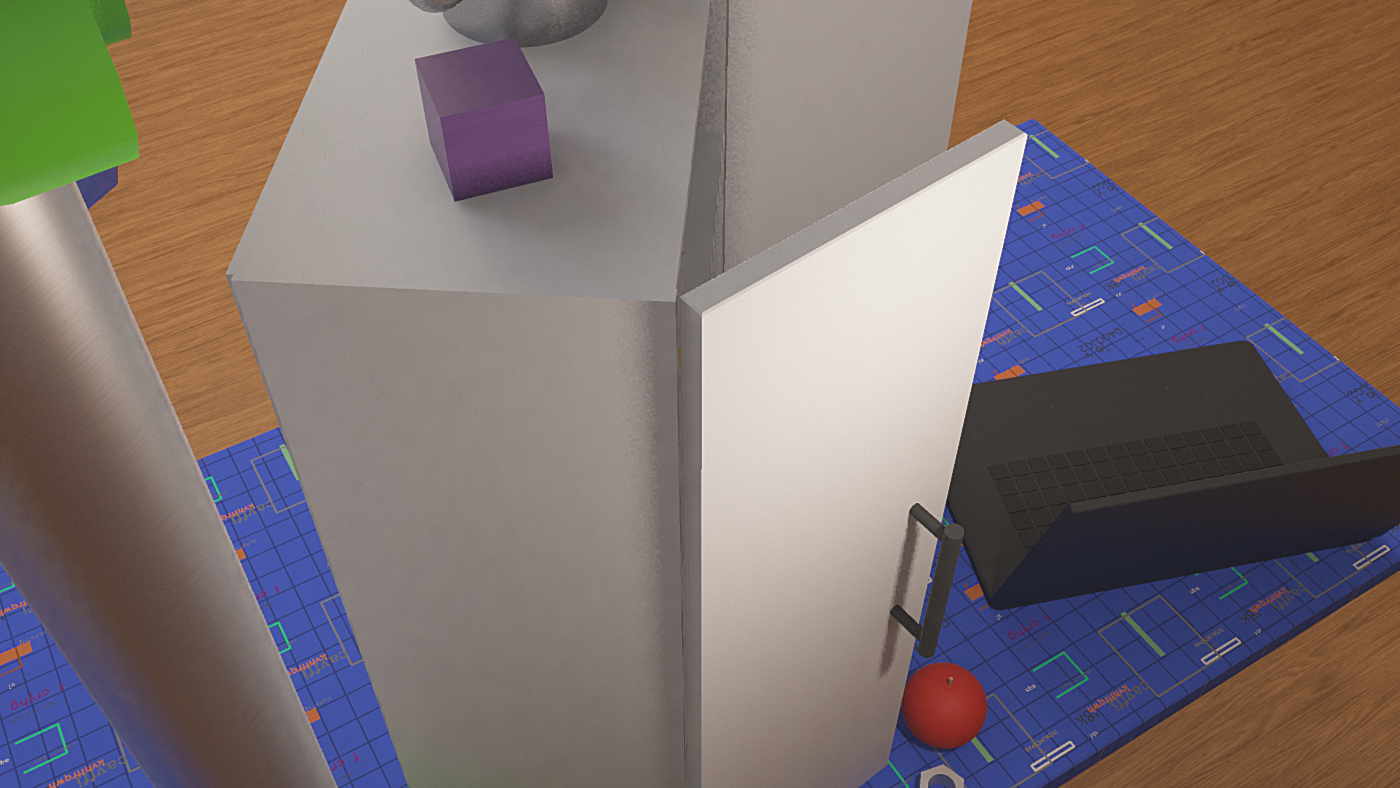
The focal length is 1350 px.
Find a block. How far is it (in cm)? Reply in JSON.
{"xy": [485, 118], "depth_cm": 53.9}
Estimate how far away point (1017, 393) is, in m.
1.28
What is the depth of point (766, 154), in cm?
95.1
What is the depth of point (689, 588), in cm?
67.1
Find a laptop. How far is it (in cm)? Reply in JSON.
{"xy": [1144, 445], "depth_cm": 124.2}
